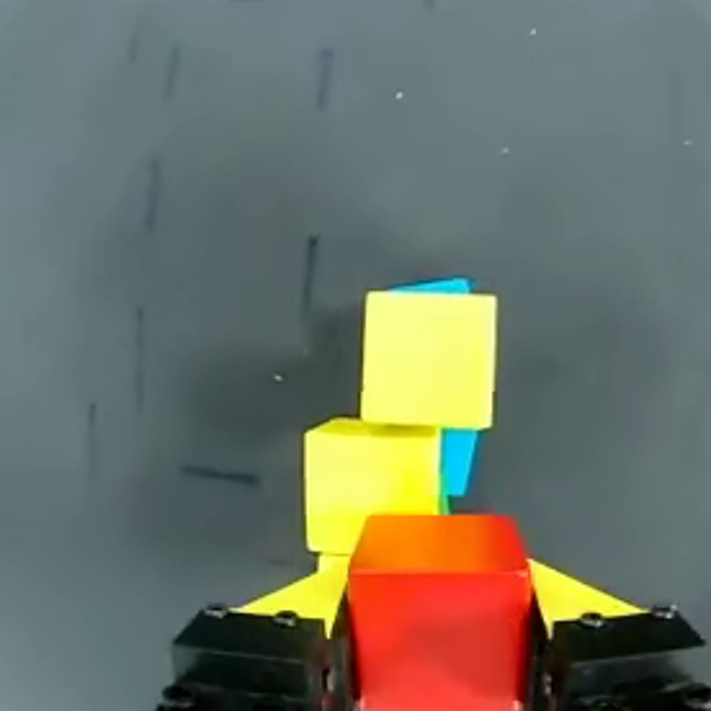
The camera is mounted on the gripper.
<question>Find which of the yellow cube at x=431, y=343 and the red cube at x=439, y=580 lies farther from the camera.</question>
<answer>The yellow cube sits farther back.</answer>
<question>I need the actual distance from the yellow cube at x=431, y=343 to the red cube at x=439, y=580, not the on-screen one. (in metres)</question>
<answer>Just about 0.054 metres.</answer>
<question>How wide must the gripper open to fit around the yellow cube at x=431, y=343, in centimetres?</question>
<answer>That'd be about 2.9 centimetres.</answer>
